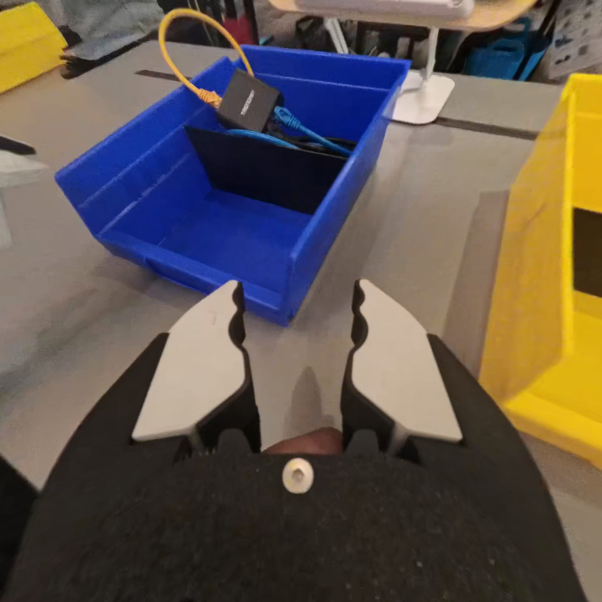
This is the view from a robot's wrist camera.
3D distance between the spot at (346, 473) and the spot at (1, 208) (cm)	25.9
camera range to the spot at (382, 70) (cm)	27.3
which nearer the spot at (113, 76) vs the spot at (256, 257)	spot at (256, 257)
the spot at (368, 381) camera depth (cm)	7.3
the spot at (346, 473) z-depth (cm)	4.9
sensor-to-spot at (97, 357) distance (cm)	23.0
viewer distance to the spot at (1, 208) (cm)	16.9
